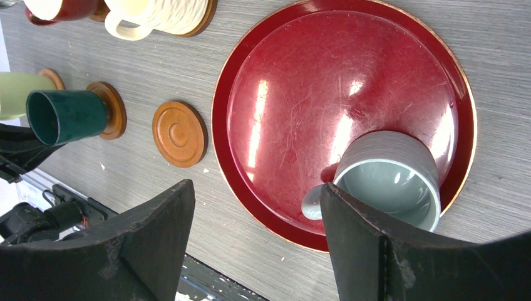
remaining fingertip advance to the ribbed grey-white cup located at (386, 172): 9.9cm
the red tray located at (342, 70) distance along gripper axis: 18.7cm
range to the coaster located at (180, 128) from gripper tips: 31.8cm
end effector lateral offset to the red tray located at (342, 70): right by 9.4cm
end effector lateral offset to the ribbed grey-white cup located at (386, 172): right by 14.5cm
